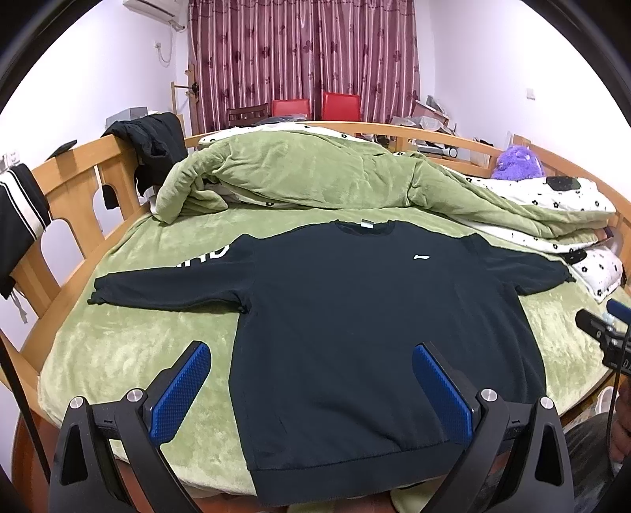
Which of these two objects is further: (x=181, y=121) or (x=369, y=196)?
(x=181, y=121)

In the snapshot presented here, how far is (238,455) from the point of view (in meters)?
0.233

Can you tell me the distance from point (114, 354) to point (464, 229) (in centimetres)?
99.1

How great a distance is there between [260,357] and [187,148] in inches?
44.38

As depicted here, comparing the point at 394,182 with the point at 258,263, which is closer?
the point at 258,263

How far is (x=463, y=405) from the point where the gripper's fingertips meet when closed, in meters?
0.086

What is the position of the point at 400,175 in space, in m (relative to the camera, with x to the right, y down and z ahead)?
(0.313, -0.352, 0.767)

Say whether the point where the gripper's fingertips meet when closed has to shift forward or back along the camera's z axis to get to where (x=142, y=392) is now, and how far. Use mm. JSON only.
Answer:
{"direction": "back", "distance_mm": 64}

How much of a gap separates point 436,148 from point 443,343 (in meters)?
2.167

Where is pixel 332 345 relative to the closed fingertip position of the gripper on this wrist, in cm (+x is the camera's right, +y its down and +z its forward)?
(3.2, 7.4, 23.1)

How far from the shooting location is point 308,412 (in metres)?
0.273

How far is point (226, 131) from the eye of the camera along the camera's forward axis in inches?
32.91

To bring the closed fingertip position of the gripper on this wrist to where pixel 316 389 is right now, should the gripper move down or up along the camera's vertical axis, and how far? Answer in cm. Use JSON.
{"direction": "down", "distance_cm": 11.9}

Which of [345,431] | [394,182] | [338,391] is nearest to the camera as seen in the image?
[345,431]

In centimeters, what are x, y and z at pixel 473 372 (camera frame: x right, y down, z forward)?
(25.6, 15.5, 30.1)

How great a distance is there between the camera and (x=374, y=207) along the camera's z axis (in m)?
0.769

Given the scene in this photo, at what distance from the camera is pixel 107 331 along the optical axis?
36.7 cm

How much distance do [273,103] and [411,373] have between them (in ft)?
7.900

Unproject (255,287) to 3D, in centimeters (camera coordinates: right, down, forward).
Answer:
(-10.7, 2.4, 45.6)

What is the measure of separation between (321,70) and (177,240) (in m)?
2.219

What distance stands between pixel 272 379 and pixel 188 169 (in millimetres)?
679

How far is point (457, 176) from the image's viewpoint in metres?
0.768

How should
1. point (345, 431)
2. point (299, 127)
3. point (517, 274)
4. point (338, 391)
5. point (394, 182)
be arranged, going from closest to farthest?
point (345, 431)
point (338, 391)
point (517, 274)
point (394, 182)
point (299, 127)

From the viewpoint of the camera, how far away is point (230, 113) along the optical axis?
6.225ft

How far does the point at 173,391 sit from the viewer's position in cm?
7.5

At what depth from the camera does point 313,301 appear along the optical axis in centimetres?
43.6
